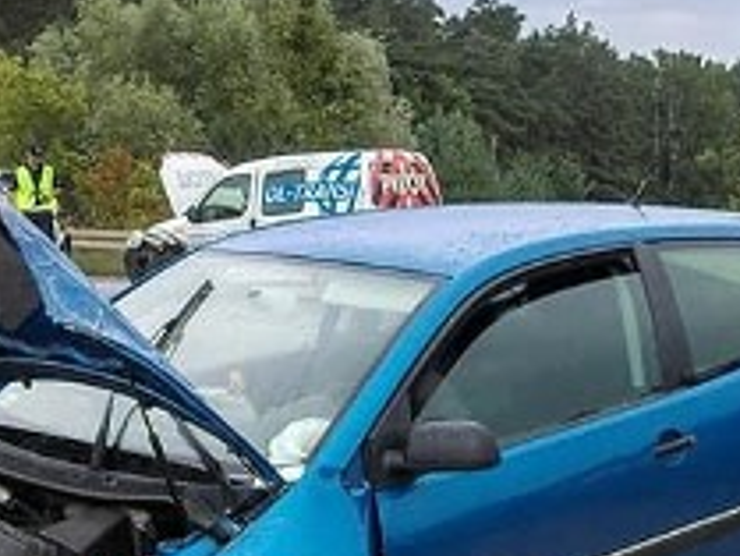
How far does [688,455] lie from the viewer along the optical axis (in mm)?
5167

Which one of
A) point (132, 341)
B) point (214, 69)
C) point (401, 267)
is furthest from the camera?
point (214, 69)

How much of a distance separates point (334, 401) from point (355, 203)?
1856cm

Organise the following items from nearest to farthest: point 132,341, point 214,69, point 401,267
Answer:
point 132,341 < point 401,267 < point 214,69

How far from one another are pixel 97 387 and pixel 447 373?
3.02 ft

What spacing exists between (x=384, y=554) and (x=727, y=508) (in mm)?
1464

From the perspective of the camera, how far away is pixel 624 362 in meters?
5.18

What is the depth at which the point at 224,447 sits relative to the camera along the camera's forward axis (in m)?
4.33

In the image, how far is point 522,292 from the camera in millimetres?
5025

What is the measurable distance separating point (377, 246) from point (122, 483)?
1.24 m

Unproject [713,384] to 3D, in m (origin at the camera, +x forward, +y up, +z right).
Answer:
(5.37, -0.33, 1.07)

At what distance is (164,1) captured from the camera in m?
77.0

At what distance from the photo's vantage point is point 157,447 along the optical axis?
436 cm

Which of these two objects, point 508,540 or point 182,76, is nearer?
point 508,540

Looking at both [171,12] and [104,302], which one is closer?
[104,302]

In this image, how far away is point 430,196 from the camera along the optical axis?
25.1 m

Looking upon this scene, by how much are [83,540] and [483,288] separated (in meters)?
1.34

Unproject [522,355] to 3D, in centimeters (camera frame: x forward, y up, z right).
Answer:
(492, -22, 43)

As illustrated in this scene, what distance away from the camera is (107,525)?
4291 mm

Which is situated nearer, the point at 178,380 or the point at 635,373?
the point at 178,380

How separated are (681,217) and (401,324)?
1.50 m

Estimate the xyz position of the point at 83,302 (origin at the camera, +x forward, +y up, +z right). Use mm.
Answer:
(4286, -61, -685)

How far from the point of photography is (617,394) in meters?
5.10
